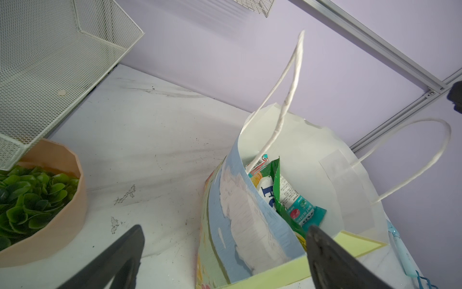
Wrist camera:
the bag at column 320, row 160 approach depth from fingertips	0.184 meters
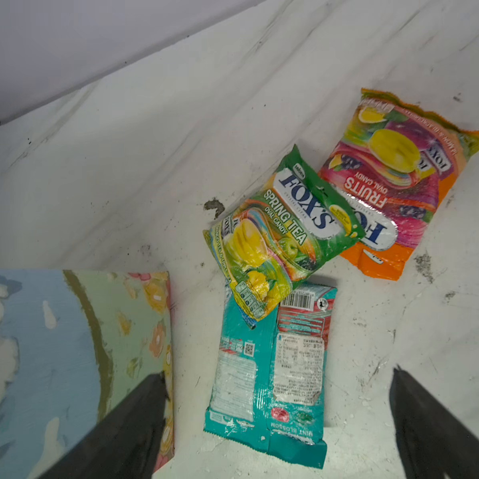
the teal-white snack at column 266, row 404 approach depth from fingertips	0.104 meters
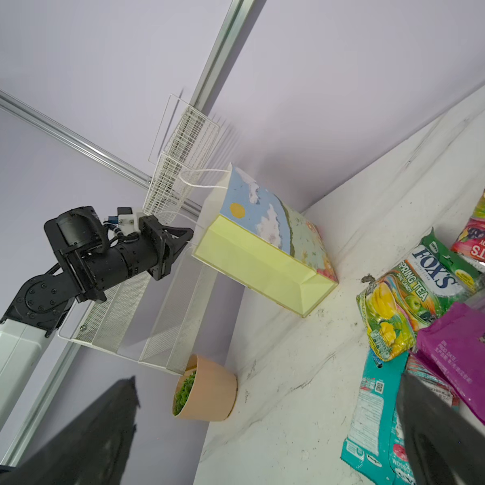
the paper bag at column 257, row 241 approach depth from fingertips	0.372 meters
